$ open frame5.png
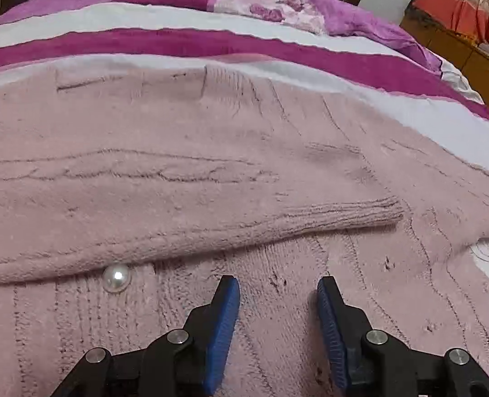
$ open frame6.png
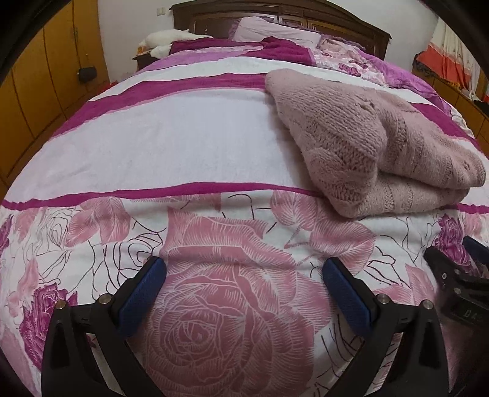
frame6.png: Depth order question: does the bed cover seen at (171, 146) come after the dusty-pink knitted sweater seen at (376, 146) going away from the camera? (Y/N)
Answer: Y
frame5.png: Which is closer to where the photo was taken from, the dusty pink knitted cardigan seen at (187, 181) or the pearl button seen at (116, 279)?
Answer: Looks like the pearl button.
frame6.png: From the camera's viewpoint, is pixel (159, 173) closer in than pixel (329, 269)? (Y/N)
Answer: N
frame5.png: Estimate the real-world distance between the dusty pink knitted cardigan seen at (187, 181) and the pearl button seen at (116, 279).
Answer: They're about 2.6 inches apart.
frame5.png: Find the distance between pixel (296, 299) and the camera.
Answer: 4.7 inches or so.
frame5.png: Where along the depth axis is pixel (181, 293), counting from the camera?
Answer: Looks like 4.5 inches.
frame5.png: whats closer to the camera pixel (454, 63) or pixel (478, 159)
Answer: Pixel (478, 159) is nearer.
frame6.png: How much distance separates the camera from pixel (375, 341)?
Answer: Estimated at 1.6 inches.
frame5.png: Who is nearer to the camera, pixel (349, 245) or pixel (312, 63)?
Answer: It looks like pixel (349, 245) is nearer.
